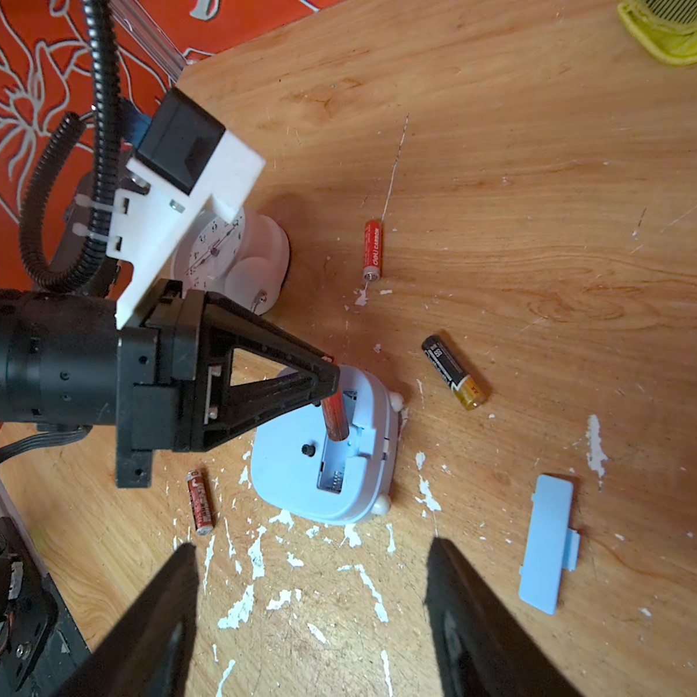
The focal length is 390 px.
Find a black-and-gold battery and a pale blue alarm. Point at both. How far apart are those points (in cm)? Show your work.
Black-and-gold battery: pixel (456, 371), depth ≈ 23.5 cm
Pale blue alarm: pixel (288, 476), depth ≈ 24.1 cm
Difference across the image ≈ 11.8 cm
Depth difference = 24.1 − 23.5 = 0.6 cm
Distance = √(difference across the image² + depth difference²) = √(11.8² + 0.6²) = 11.8 cm
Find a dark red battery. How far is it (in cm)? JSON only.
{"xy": [201, 501], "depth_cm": 31.6}
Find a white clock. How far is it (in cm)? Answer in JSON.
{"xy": [216, 247], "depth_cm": 37.4}
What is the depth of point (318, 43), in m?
0.491
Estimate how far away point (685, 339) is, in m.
0.192
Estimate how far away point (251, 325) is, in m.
0.196
